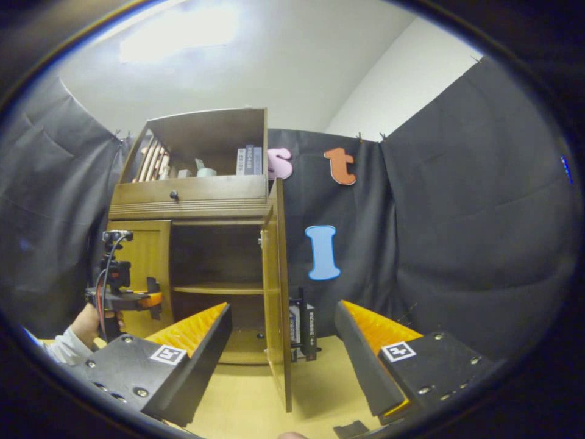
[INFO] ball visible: Nope
[INFO] cabinet position in the image: (196, 202)
